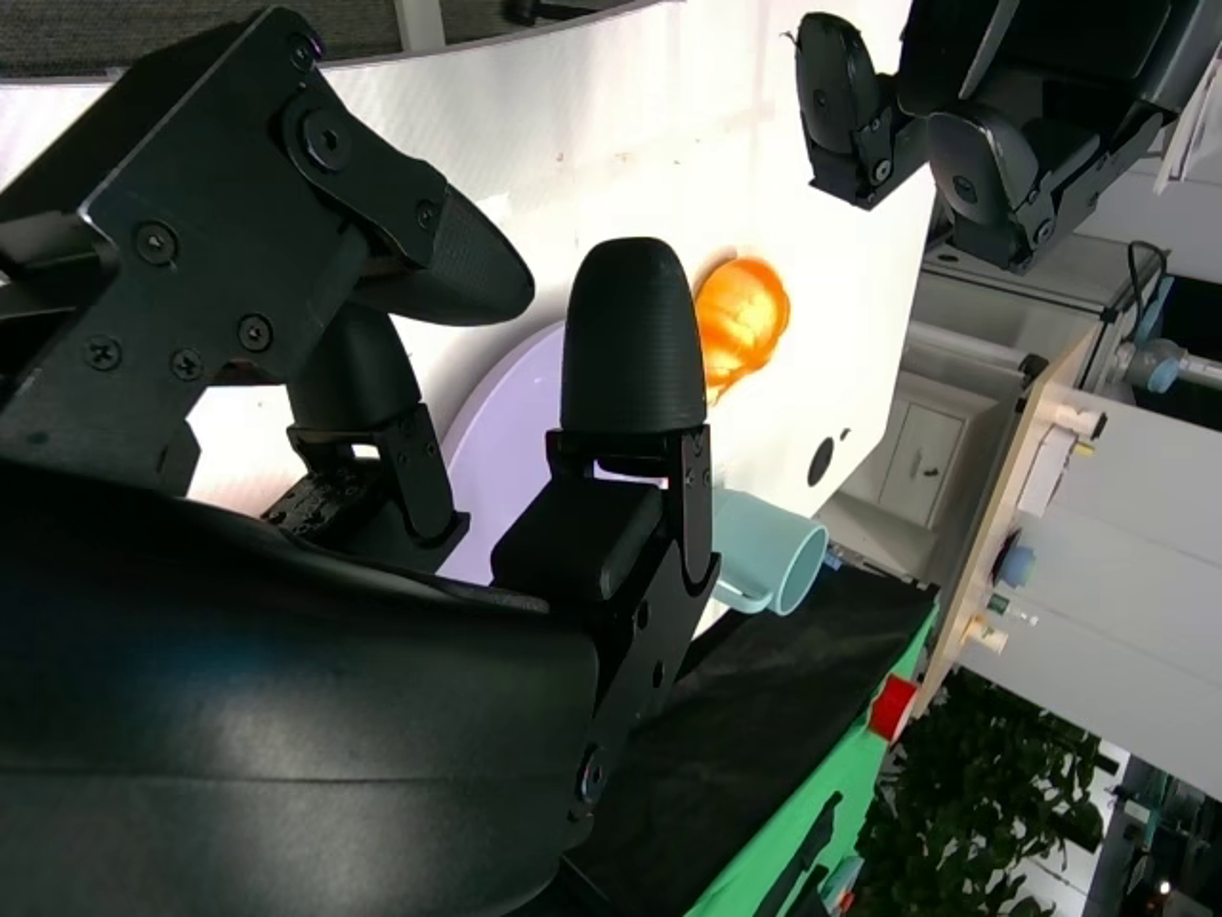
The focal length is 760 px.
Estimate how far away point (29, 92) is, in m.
0.19
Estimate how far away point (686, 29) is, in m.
0.38
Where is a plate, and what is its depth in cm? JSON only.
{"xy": [501, 449], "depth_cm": 38.1}
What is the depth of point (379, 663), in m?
0.07
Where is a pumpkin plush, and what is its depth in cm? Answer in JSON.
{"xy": [745, 321], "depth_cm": 47.9}
